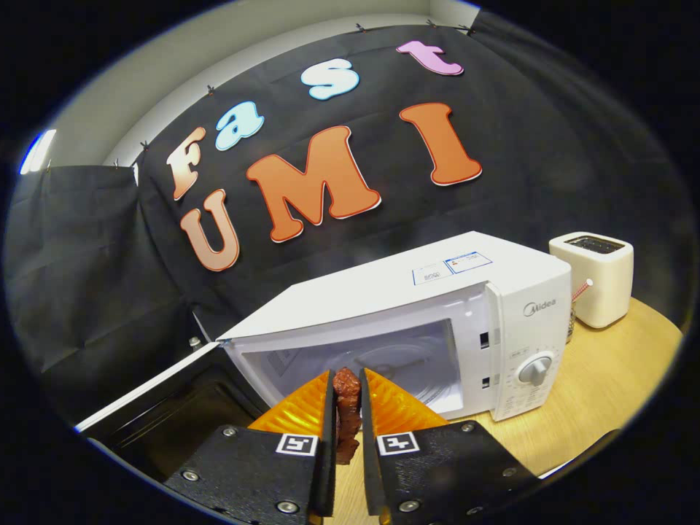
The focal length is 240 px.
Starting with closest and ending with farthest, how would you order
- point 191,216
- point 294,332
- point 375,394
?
1. point 375,394
2. point 294,332
3. point 191,216

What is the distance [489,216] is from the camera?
0.56 metres

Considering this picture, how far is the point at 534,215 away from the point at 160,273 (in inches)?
60.23

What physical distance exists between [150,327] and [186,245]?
45.2 cm

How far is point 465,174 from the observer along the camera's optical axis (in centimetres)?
55.2

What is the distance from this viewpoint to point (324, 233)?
0.68m

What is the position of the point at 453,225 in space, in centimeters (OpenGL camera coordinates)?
(28.6, 11.7, -59.6)

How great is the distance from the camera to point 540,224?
1.707ft

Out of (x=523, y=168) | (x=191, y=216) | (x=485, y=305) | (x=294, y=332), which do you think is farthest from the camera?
(x=191, y=216)

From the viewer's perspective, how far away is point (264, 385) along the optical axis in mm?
277

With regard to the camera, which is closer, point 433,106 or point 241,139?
point 433,106

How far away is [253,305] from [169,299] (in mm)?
488

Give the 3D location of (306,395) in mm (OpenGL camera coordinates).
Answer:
(-22, -76, -98)

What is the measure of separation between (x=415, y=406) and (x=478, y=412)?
0.872 feet

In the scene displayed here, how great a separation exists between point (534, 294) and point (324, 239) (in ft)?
1.95

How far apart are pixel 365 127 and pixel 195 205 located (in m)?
0.70

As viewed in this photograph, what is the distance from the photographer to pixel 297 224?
0.69 metres

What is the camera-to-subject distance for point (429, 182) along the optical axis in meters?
0.58

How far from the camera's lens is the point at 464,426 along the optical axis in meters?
0.06

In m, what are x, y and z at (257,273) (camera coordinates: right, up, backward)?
(-0.327, -0.044, -0.774)

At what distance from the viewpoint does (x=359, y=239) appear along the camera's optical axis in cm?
66.5

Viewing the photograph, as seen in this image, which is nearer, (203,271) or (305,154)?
(305,154)
